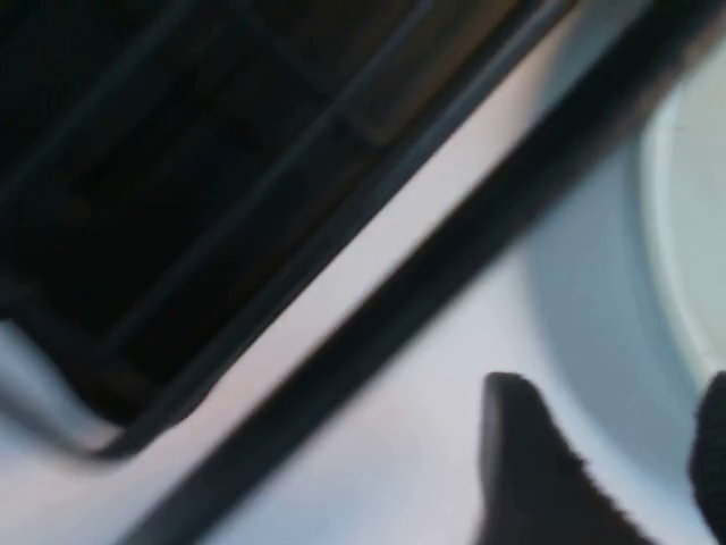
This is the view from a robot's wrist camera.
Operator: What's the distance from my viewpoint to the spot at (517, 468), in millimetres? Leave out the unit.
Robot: 90
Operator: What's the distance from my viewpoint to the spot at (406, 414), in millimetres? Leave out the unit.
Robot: 174
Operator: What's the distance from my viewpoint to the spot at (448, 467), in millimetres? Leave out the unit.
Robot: 175
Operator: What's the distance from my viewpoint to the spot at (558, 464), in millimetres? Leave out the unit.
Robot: 90
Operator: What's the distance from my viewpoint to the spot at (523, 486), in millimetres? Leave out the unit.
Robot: 85
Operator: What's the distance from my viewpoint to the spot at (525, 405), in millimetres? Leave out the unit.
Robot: 107
